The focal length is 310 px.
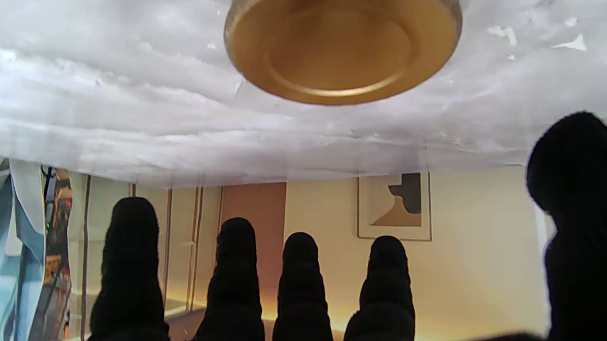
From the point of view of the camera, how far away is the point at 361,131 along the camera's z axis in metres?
0.25

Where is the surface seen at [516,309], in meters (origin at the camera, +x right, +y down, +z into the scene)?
(0.242, 0.158, 0.349)

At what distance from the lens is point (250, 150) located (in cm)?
31.6

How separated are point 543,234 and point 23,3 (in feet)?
1.56

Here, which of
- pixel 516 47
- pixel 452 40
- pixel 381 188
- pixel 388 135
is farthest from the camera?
pixel 381 188

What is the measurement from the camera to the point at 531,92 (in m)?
0.18

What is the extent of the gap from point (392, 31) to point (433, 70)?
0.04m

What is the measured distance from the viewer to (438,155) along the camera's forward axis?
30.8 centimetres

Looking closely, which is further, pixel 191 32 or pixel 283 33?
pixel 191 32

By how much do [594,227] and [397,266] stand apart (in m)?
0.08

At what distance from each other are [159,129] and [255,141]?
82mm

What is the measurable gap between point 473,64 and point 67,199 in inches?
31.12

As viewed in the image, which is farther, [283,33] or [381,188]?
[381,188]

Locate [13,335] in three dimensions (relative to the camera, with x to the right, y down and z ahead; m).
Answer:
(-0.688, 0.392, 0.743)

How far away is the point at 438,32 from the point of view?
0.11m

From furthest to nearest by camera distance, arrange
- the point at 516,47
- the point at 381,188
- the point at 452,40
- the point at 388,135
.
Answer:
the point at 381,188, the point at 388,135, the point at 516,47, the point at 452,40

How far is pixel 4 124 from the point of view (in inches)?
10.38

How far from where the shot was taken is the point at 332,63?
0.432ft

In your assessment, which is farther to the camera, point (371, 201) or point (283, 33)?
point (371, 201)

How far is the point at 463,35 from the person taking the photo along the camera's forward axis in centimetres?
13.6

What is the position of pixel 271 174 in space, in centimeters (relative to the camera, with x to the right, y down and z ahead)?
(-4.2, 0.5, 41.8)

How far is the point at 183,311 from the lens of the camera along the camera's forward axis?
55.8cm

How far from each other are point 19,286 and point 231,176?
72.5 cm
